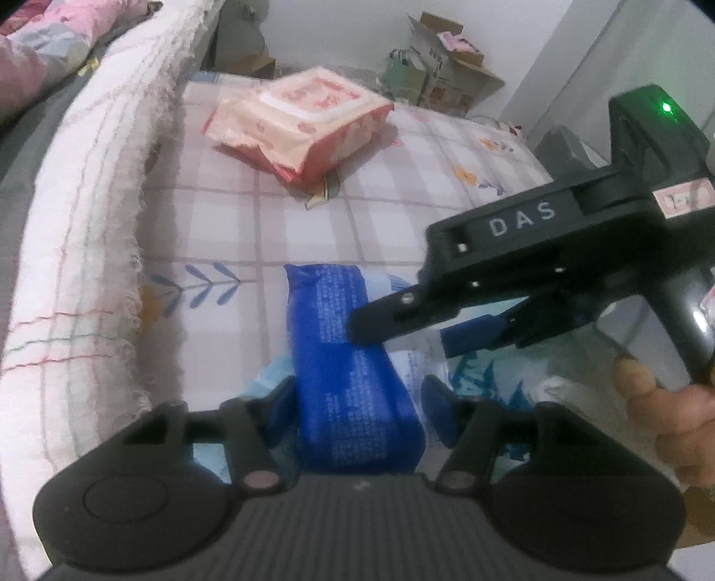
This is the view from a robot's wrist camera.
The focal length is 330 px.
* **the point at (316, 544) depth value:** 4.3 cm
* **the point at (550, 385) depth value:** 17.2 cm
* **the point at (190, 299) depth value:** 19.1 cm
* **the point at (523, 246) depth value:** 9.2 cm
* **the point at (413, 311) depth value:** 12.3 cm
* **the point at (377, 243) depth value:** 26.9 cm
